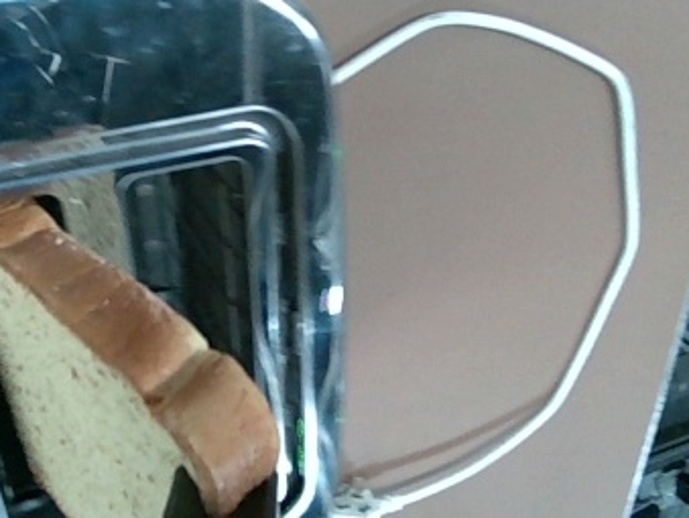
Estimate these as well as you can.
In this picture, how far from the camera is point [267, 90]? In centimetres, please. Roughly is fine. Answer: 21 centimetres
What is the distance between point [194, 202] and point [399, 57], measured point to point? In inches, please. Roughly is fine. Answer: 8 inches
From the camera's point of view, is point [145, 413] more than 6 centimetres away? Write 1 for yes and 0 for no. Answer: 1
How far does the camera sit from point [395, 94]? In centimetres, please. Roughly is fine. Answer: 45 centimetres
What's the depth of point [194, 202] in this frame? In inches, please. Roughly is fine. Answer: 11 inches
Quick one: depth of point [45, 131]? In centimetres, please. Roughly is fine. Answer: 19 centimetres
